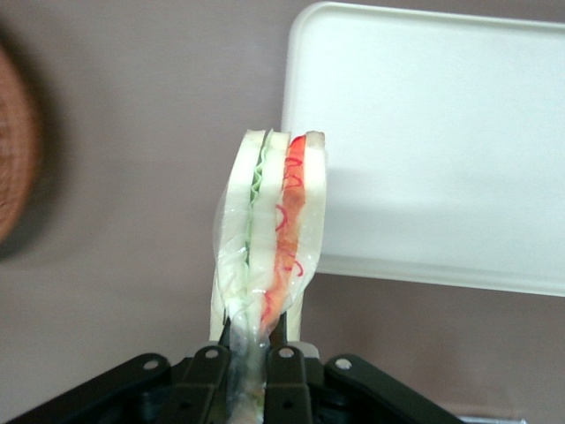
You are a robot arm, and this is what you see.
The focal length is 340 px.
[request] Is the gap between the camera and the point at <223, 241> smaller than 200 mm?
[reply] Yes
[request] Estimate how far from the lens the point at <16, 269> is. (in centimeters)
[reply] 40.1 cm
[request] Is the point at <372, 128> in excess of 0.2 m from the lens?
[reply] Yes
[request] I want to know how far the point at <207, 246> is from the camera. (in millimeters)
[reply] 385 mm
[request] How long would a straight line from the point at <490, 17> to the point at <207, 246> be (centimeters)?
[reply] 36.0 cm
